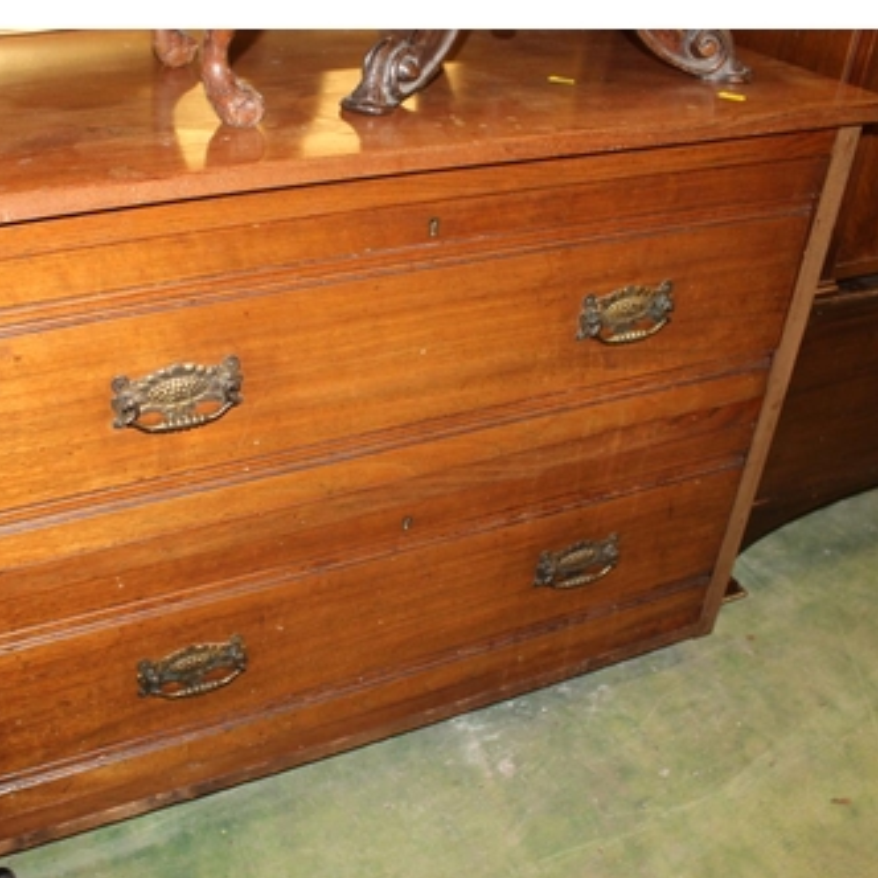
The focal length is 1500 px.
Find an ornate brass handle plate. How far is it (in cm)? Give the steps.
Position in the image: (175, 398)
Edge pixels: (112, 408), (239, 384)
Size in the image = sqrt((239 - 112)^2 + (408 - 384)^2) = 129 px
Actual size: about 12.1 cm
Distance from the camera = focal length * actual size / size in the image = 1500 * 12.1 / 129 = 140.7 cm
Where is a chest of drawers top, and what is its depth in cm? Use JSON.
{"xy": [181, 152], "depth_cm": 133.4}
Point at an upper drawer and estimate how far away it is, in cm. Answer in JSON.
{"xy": [329, 228], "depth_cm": 139.2}
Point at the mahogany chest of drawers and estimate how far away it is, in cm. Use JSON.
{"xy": [292, 390], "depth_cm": 145.8}
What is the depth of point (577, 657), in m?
1.905
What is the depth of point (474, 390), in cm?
156.3
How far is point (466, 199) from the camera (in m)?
1.438
